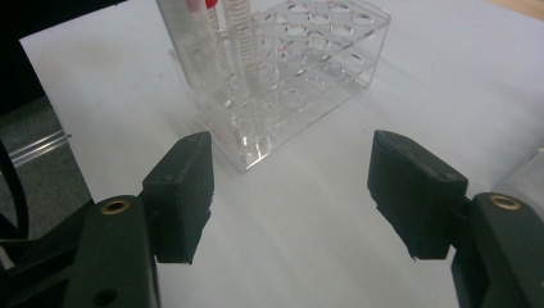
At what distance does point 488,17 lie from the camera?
1.103 ft

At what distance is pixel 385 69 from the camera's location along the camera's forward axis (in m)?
0.289

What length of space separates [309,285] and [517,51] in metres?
0.330

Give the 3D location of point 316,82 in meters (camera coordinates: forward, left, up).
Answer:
(0.239, -0.038, 0.061)

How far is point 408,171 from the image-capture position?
0.079m

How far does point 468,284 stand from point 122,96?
0.307m

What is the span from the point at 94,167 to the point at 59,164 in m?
1.068

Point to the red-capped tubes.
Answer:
(212, 3)

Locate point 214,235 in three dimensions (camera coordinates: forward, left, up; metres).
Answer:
(0.196, 0.040, -0.057)

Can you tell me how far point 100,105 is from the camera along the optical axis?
0.277 meters

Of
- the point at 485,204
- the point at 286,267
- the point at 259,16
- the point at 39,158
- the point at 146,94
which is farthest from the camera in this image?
the point at 39,158

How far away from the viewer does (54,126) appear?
3.879 ft

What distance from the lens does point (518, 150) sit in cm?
22.4

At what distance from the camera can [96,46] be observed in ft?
1.097

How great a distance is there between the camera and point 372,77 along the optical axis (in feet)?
0.864

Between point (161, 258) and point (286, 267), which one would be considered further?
point (286, 267)

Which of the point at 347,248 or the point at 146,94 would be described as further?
the point at 146,94
